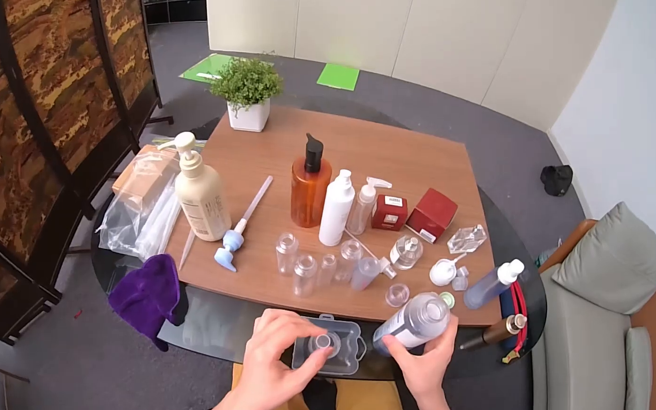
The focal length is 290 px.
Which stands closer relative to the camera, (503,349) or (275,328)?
(275,328)

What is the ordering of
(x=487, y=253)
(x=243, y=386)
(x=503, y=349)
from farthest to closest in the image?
(x=487, y=253), (x=503, y=349), (x=243, y=386)

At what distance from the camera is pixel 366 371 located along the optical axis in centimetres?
50.4

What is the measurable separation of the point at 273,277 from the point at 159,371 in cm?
77.8

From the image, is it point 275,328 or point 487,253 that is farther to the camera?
point 487,253

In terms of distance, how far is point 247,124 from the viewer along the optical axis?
2.361ft

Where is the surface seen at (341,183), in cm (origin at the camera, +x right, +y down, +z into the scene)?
(2.1, -3.3, 43.9)

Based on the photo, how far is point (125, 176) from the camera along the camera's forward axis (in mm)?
527

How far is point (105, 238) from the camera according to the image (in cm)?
45.9

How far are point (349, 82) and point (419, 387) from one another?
2466 mm

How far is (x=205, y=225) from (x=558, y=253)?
4.212 ft

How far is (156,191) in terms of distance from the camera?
1.810ft

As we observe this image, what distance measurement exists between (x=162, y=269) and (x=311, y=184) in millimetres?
324

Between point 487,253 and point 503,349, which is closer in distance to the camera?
point 503,349

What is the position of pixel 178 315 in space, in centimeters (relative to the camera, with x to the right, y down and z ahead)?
(-26.8, 19.8, 44.2)

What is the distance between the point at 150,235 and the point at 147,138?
4.655ft

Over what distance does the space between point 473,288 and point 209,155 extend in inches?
26.76

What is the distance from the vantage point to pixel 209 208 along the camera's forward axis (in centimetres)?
44.3

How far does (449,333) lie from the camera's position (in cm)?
35.6

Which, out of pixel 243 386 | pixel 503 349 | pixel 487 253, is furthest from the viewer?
pixel 487 253

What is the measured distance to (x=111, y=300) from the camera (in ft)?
1.393

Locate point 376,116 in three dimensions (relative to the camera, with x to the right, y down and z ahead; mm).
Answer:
(158, -288, 902)

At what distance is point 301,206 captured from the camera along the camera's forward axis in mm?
571
